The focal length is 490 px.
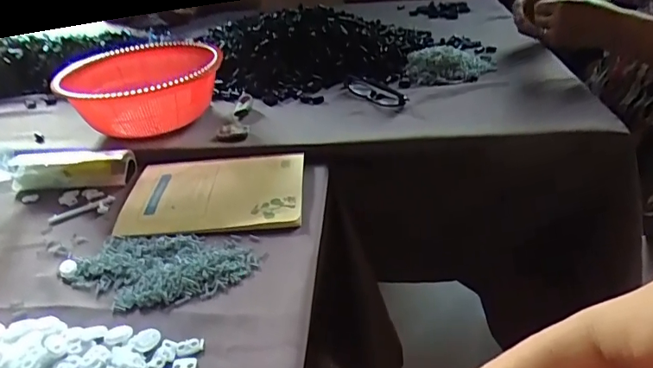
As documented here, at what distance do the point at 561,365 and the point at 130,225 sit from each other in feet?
1.481

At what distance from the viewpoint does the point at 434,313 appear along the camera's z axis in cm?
100.1

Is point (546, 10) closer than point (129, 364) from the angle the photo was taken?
No

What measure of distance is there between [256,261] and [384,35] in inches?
24.28

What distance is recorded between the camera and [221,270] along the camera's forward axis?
47.0cm

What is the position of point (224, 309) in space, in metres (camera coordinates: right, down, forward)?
(-0.091, 0.112, 0.435)

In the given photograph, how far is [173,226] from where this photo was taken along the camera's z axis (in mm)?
548

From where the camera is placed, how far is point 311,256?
1.646ft

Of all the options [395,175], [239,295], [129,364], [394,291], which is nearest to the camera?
[129,364]

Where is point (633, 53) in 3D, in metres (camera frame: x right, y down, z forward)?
(0.513, -0.218, 0.819)

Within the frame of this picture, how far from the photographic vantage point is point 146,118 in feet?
2.206

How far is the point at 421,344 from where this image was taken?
104.5cm

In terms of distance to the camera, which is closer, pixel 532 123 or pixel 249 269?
pixel 249 269

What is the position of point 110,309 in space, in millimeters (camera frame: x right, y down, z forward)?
(-198, 115, 448)

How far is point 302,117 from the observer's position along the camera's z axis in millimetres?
755

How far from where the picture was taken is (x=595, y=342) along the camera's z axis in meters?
0.308

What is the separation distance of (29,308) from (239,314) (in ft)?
0.668

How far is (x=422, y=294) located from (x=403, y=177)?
14.72 inches

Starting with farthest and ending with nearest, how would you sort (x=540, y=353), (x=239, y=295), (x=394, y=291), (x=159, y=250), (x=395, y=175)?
(x=394, y=291) > (x=395, y=175) > (x=159, y=250) > (x=239, y=295) > (x=540, y=353)

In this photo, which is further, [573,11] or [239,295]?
[573,11]

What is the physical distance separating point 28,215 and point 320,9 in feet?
1.917

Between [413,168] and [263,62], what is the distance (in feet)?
1.151

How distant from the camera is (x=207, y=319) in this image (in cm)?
42.5
